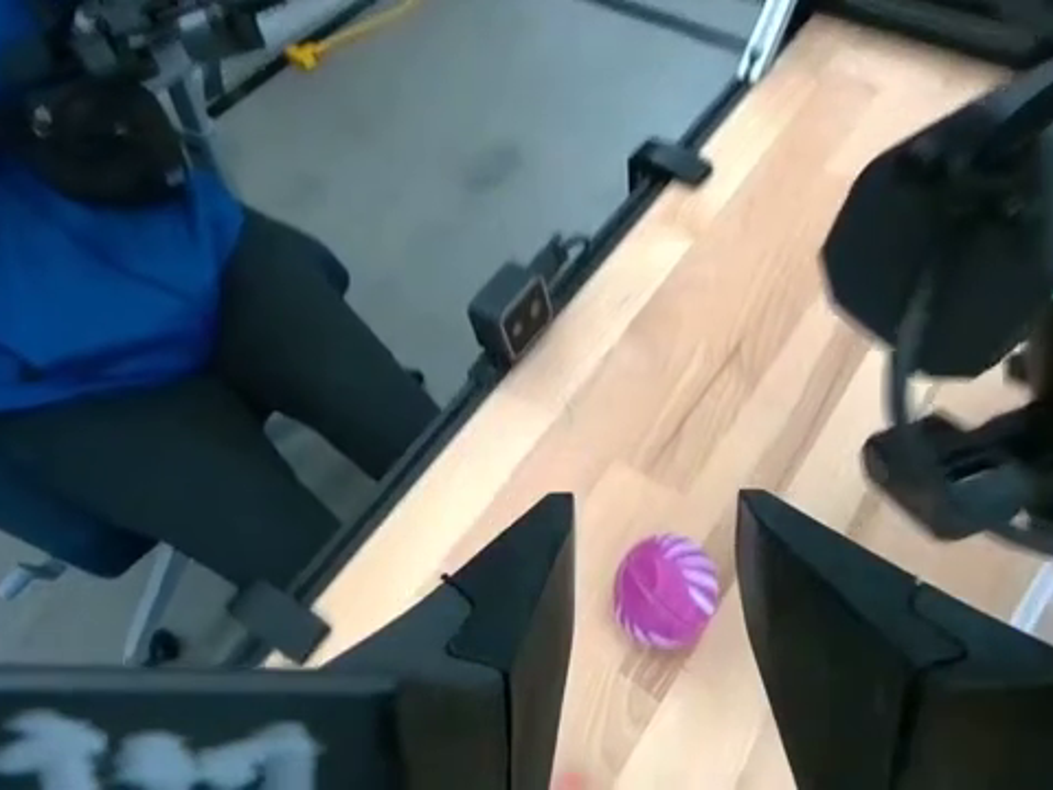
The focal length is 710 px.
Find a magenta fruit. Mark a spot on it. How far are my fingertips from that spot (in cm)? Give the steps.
Where the fingertips would meet: at (650, 518), depth ~ 10.9 cm
Magenta fruit: at (663, 589), depth ~ 33.6 cm
Ahead = object depth - fingertip depth = 33.6 - 10.9 = 22.7 cm
Right of the fingertips ~ 2.8 cm
Down from the fingertips ~ 7.2 cm
Distance = sqrt(ahead**2 + right**2 + down**2) = sqrt(22.7**2 + 2.8**2 + 7.2**2) = 24.0 cm
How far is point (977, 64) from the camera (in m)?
0.581
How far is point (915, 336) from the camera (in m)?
0.199
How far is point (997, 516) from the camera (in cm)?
23.8
